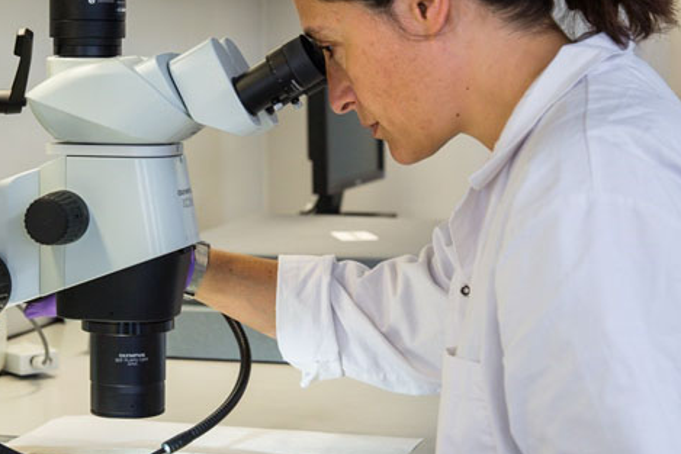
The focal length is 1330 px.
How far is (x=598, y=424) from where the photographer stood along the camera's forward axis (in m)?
0.95

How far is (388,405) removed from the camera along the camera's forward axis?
1.66 m

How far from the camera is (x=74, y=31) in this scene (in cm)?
111

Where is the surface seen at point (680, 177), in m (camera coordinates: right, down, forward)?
(0.26, -0.04, 1.04)

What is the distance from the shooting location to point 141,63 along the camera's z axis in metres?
1.11

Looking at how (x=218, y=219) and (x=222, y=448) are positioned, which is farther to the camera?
(x=218, y=219)

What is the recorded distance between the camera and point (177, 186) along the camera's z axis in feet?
3.78

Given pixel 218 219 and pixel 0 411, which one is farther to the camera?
pixel 218 219

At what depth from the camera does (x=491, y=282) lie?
1.09 m

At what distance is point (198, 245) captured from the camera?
53.3 inches

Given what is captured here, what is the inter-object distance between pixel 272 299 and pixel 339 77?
1.06ft

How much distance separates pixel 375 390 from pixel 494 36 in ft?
2.18

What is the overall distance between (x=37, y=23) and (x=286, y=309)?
0.73 m

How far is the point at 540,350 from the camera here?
983 millimetres

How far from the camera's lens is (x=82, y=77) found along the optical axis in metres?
1.09

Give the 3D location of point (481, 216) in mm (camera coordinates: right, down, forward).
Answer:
(136, -10, 1301)

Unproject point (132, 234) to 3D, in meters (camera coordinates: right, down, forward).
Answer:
(-0.17, 0.01, 1.11)

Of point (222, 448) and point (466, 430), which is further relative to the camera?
point (222, 448)

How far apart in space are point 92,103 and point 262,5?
1.82 metres

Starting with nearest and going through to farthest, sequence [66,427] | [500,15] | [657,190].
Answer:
[657,190] → [500,15] → [66,427]

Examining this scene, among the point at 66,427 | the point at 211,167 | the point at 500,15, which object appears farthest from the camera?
the point at 211,167

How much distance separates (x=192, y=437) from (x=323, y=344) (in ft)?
0.75

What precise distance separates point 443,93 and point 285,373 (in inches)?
27.5
